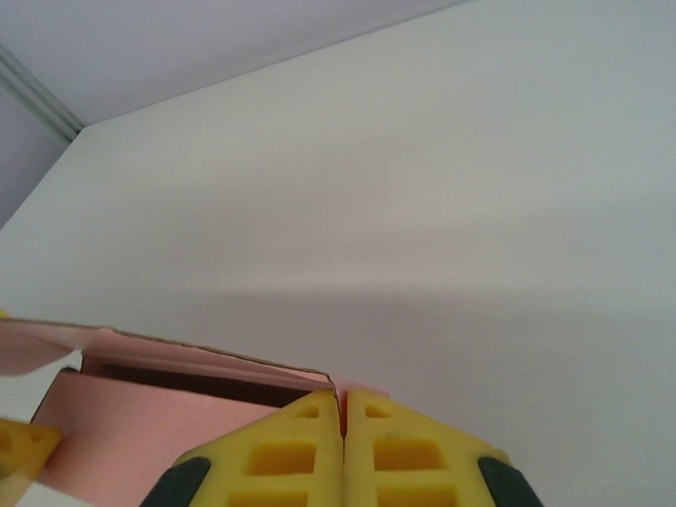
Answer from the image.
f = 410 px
Is pixel (364, 412) farther from the camera than pixel (292, 219)?
Nope.

So how far is pixel (364, 412) from pixel (461, 472)? No need to be exact.
24 millimeters.

Is it pixel (232, 125) or pixel (426, 456) that's closer to the camera?
Pixel (426, 456).

I'd like the distance from the camera to pixel (350, 136). No need to be exact.
370 millimeters.

Need depth of pixel (461, 472) from the camera. No need to be exact.
60 millimeters.

Say the depth of pixel (605, 92). No need to be exact.
283 millimeters.

Pixel (605, 92) and pixel (232, 125): distance? No need to be exact.
366 millimeters.

